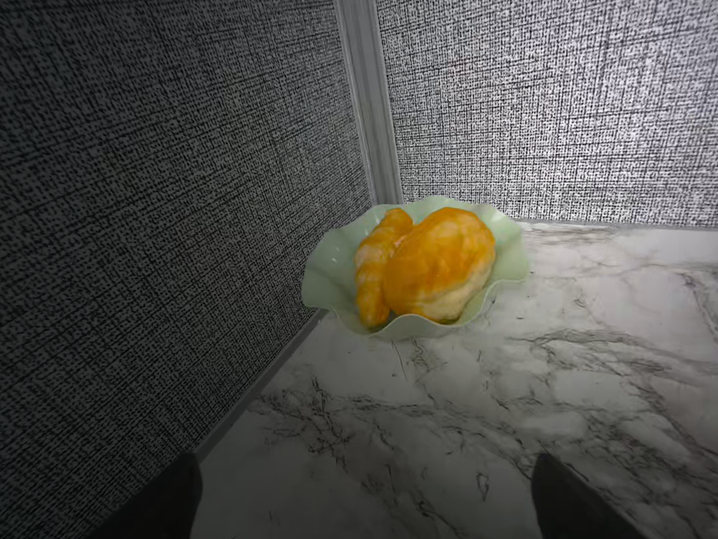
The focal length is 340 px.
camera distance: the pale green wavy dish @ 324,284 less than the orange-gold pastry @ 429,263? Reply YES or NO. NO.
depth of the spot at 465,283 275 mm.
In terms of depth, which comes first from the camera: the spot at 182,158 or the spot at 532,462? The spot at 532,462.
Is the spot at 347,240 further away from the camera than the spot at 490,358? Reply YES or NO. YES.
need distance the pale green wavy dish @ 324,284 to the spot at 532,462 218 mm.
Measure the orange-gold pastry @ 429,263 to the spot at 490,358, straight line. 96 mm.
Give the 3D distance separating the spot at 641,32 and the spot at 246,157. 447 mm.
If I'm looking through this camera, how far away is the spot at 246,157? 371 mm.
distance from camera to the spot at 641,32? 371 mm.
